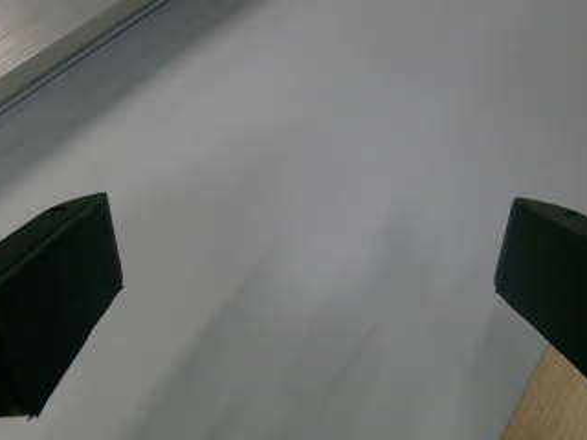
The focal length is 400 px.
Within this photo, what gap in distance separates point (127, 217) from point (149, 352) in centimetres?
5.5

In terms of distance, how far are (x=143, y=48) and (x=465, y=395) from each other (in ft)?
0.691

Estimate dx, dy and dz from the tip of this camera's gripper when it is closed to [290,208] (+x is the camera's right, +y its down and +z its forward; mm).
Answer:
(-8, -11, 40)

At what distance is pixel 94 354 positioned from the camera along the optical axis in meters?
0.126

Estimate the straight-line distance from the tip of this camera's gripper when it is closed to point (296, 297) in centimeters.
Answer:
3.0

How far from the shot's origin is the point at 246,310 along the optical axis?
0.434 ft

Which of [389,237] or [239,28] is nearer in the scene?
[389,237]

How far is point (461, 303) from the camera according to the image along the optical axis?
5.22 inches

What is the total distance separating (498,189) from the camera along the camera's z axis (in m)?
0.155

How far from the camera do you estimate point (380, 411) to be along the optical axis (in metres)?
0.116

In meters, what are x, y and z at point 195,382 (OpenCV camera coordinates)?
(-0.030, 0.050, 0.121)

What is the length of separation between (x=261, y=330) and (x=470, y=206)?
0.090 meters

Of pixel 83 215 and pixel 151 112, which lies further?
pixel 151 112

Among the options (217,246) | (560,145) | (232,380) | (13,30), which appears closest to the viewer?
(232,380)

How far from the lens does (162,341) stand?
128 mm

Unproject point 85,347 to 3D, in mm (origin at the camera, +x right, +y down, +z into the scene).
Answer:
(-68, 42, 127)

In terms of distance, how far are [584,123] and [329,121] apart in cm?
10.7

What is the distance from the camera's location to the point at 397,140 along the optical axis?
169 mm

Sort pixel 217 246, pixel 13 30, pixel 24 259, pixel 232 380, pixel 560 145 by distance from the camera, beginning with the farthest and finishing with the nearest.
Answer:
pixel 13 30, pixel 560 145, pixel 217 246, pixel 232 380, pixel 24 259

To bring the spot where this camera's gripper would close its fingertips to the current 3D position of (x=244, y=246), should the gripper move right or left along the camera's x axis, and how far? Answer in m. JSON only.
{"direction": "left", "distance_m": 0.024}

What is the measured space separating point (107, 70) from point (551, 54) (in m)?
0.218

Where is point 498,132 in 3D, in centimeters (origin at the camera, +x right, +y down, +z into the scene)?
(8.6, -3.7, 16.9)

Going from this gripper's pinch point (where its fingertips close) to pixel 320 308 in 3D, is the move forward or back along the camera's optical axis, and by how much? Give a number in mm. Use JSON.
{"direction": "forward", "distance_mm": 19}

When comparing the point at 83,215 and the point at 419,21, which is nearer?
the point at 83,215

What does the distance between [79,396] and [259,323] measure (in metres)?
0.059

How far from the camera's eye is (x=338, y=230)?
5.81 inches

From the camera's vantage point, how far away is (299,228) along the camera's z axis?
0.148 metres
